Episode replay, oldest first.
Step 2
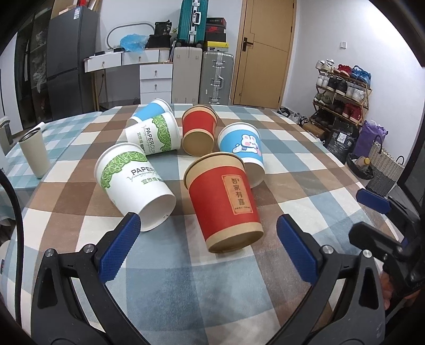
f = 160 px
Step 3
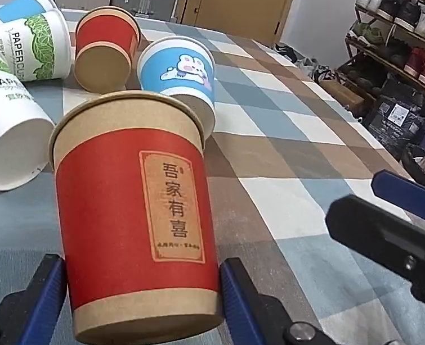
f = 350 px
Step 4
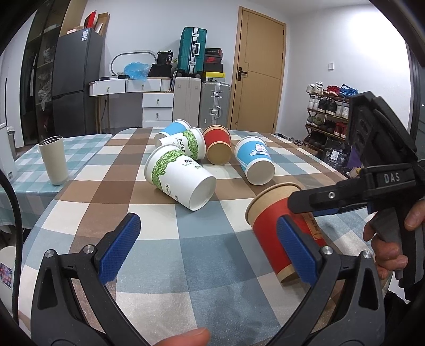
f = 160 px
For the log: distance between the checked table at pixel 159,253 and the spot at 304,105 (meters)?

Somewhere around 3.045 meters.

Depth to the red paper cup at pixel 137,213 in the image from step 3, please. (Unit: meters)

0.111 meters from the camera.

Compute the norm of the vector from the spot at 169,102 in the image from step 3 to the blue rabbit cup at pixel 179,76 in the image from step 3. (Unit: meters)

Close to 0.159 meters.

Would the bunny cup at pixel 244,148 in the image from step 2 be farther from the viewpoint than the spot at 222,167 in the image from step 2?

yes

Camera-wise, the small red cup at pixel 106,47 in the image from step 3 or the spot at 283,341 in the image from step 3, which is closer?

It looks like the spot at 283,341 in the image from step 3 is nearer.

